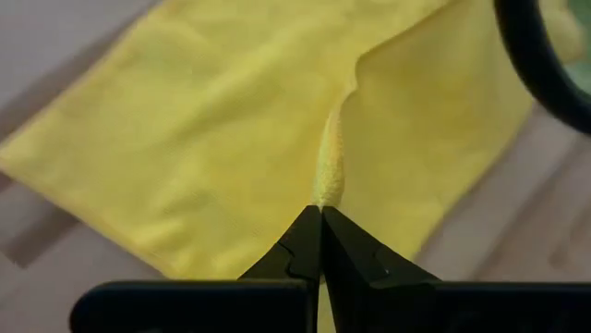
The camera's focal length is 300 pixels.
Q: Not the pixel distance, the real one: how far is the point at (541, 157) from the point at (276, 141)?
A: 0.233 m
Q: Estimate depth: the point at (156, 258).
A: 0.195 m
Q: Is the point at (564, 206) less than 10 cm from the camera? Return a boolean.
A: False
